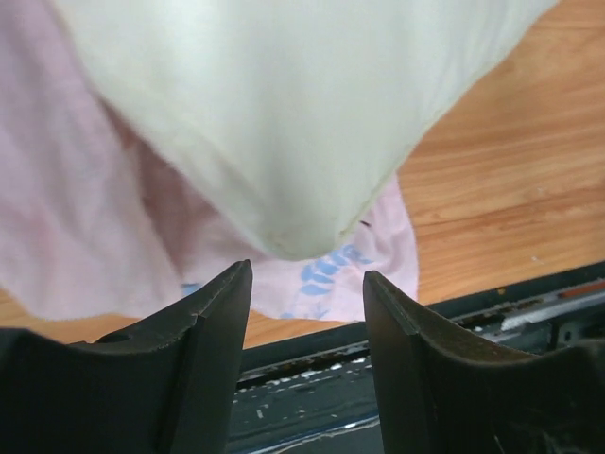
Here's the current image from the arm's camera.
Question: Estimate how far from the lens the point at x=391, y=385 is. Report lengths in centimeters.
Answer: 9.5 cm

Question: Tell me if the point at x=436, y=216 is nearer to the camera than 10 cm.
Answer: No

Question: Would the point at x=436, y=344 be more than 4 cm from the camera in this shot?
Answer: Yes

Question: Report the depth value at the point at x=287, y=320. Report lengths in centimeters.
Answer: 27.4 cm

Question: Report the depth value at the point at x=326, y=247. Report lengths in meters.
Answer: 0.190 m

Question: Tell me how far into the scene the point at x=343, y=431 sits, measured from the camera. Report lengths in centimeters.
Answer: 31.9 cm

